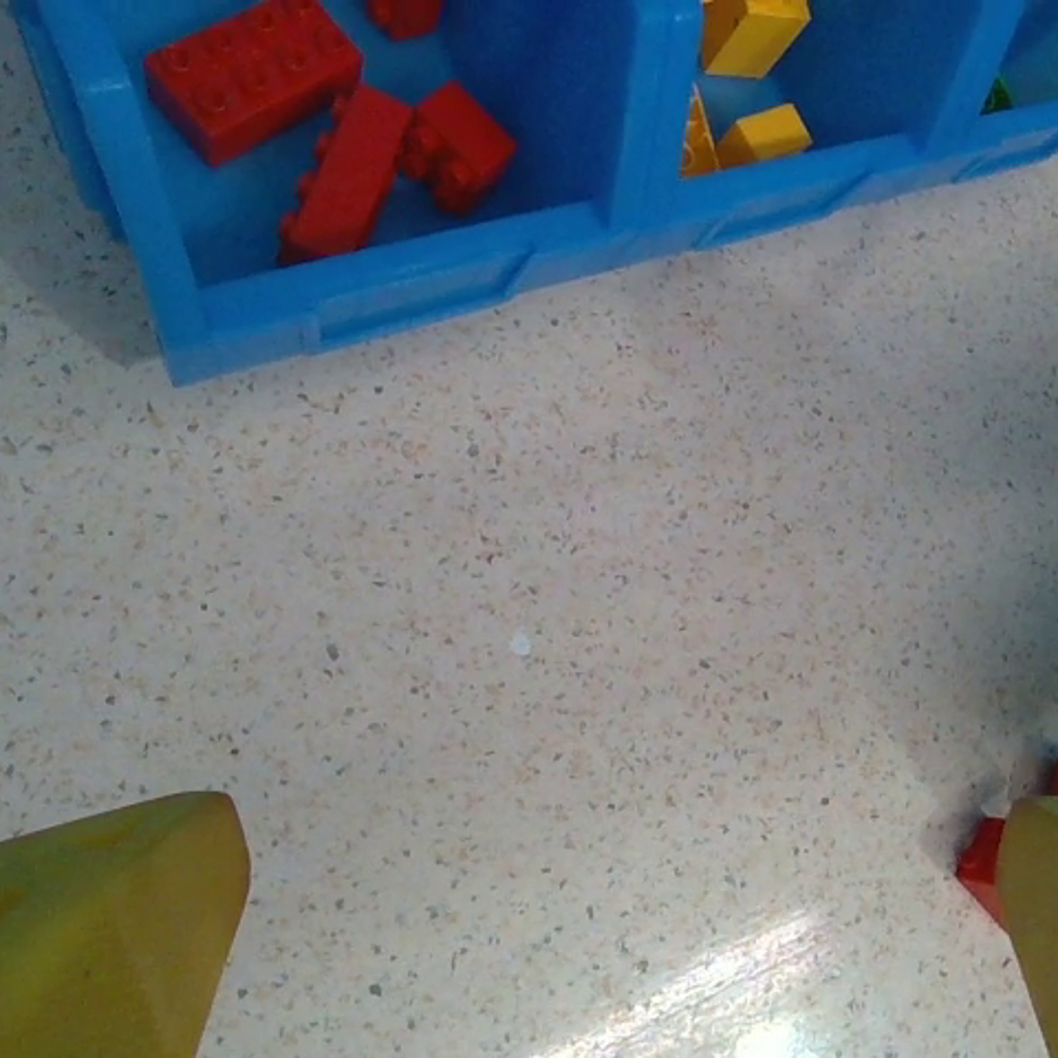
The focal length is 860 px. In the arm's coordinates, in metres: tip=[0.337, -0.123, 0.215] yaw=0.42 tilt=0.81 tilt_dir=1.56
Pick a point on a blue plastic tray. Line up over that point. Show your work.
Blue plastic tray: at (589, 78)
Where the gripper would land: (363, 774)
Offset right in the image ~ 0.039 m
Offset up in the image ~ 0.205 m
Image right, in the arm's axes = (cos(yaw), sin(yaw)) = (cos(0.42), sin(0.42)) = (0.913, 0.408)
Image up, in the arm's axes = (-sin(yaw), cos(yaw)) = (-0.408, 0.913)
Move = offset right * image right + offset up * image up = 0.039 * (0.913, 0.408) + 0.205 * (-0.408, 0.913) = (-0.048, 0.203) m
Goal = tip + move = (0.337, -0.123) + (-0.048, 0.203) = (0.289, 0.080) m
Length of the move = sqrt((-0.048)**2 + 0.203**2) = 0.209 m
Lined up to begin with (within 0.02 m)? 0.209 >= 0.02, so no
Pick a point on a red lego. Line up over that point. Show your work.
Red lego: at (344, 192)
Where the gripper would land: (363, 774)
Offset right in the image ~ -0.025 m
Offset up in the image ~ 0.182 m
Image right, in the arm's axes = (cos(yaw), sin(yaw)) = (cos(0.42), sin(0.42)) = (0.913, 0.408)
Image up, in the arm's axes = (-sin(yaw), cos(yaw)) = (-0.408, 0.913)
Move = offset right * image right + offset up * image up = -0.025 * (0.913, 0.408) + 0.182 * (-0.408, 0.913) = (-0.097, 0.156) m
Goal = tip + move = (0.337, -0.123) + (-0.097, 0.156) = (0.240, 0.033) m
Length of the move = sqrt((-0.097)**2 + 0.156**2) = 0.184 m
Lined up to begin with (within 0.02 m)? 0.184 >= 0.02, so no
